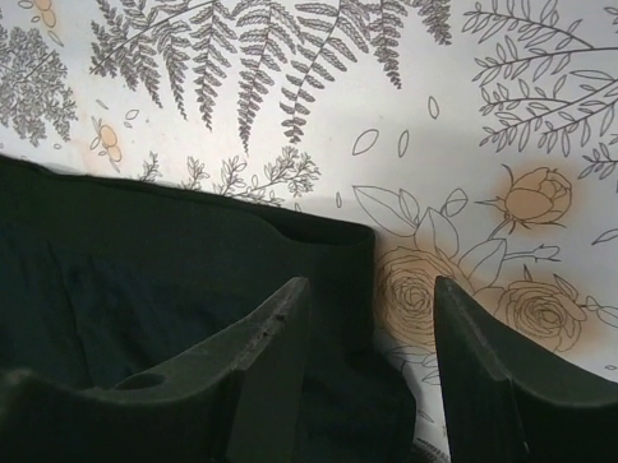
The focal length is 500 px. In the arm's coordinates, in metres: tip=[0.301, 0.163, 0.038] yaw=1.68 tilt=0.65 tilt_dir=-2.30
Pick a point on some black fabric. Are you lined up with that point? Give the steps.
Black fabric: pixel (98, 278)
Spot straight below the gripper: (406, 253)
Gap right in the picture ~ -0.171 m
Gap up in the picture ~ -0.052 m
Picture right, in the arm's axes = (cos(yaw), sin(yaw)) = (cos(1.68), sin(1.68)) = (-0.109, 0.994)
Picture up, in the arm's axes = (-sin(yaw), cos(yaw)) = (-0.994, -0.109)
Move = gap right * picture right + gap up * picture up = -0.171 * (-0.109, 0.994) + (-0.052) * (-0.994, -0.109) = (0.070, -0.164) m
Target = tip + move = (0.301, 0.163) + (0.070, -0.164) = (0.371, -0.001) m
Length of the move = sqrt(0.070**2 + (-0.164)**2) = 0.178 m
Lined up (within 0.02 m)? 0.178 >= 0.02, so no
